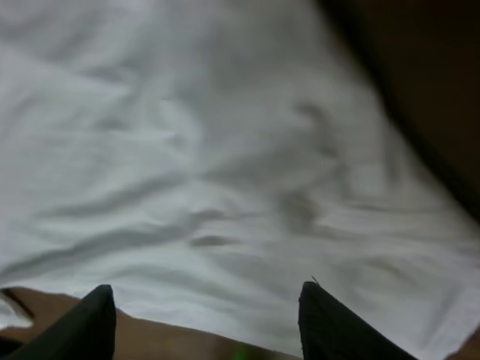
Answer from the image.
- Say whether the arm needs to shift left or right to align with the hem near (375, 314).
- To reach the hem near (375, 314), the hand has to go right.
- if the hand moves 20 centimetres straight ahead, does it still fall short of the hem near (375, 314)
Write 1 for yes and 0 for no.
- 0
